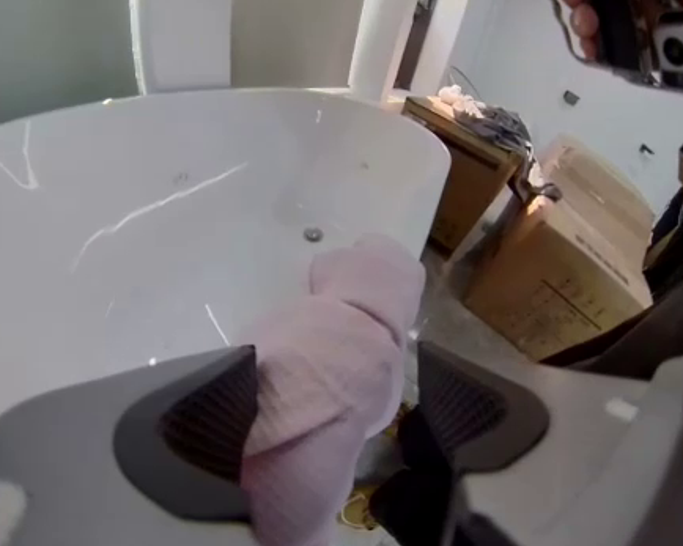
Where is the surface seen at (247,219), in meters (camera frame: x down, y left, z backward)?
(-0.143, 0.258, -0.607)

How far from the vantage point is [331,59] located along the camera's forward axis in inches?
31.95

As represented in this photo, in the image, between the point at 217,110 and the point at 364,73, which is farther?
the point at 364,73

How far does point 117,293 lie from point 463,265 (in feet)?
4.656

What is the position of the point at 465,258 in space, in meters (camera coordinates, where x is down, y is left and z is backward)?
(-0.066, -0.697, -1.252)

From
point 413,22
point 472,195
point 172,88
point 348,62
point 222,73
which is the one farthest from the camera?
point 413,22

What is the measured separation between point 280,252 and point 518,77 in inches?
86.10

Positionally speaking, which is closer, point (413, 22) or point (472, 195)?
point (472, 195)

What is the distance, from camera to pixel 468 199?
0.723 m

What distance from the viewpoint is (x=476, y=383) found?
0.197 feet

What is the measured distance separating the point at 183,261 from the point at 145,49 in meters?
0.515

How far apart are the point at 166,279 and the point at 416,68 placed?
2.066 meters

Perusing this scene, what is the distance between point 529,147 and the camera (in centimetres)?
61.0

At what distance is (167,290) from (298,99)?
2.078 feet

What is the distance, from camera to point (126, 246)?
1.423 ft

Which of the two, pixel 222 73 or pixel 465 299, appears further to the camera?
pixel 465 299

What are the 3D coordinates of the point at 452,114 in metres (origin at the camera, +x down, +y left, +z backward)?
(-0.562, -0.412, -0.690)

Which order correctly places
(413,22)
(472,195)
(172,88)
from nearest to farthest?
(172,88)
(472,195)
(413,22)

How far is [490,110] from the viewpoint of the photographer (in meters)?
0.657

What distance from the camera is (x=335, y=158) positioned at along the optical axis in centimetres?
67.7

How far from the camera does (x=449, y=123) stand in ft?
2.097

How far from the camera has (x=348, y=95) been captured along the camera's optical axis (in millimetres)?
983

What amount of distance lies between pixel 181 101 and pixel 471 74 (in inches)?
85.21
